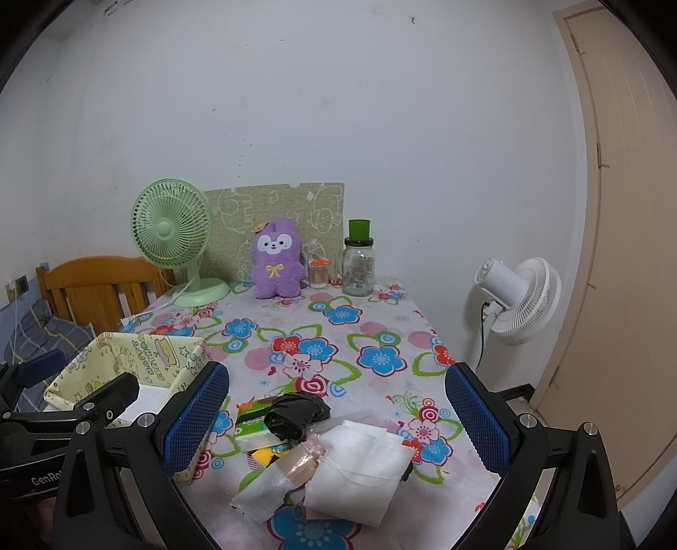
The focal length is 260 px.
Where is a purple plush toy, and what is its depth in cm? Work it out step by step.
Pixel: (278, 272)
Edges: (252, 259), (299, 257)
Span in the image = sqrt((299 - 252)**2 + (259 - 257)**2) = 47 px
Actual span ~ 12.5 cm
Depth = focal length * actual span / span in the image = 260 * 12.5 / 47 = 69.1 cm
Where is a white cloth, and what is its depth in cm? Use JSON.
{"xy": [353, 484], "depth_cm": 16.9}
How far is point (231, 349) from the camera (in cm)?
43.4
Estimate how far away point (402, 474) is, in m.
0.182
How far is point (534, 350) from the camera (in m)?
0.972
